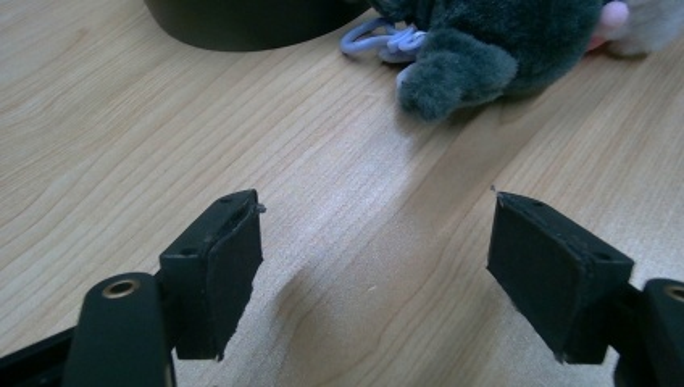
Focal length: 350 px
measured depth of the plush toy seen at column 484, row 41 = 11.5 cm.
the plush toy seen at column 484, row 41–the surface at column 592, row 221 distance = 7.0 cm.
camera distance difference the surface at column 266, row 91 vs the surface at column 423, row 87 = 5.9 cm.
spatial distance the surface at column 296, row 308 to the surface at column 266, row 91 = 10.0 cm.
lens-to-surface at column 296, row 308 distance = 11.1 cm.
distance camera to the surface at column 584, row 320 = 6.4 cm.
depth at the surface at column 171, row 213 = 13.3 cm.
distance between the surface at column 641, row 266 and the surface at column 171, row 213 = 15.9 cm.
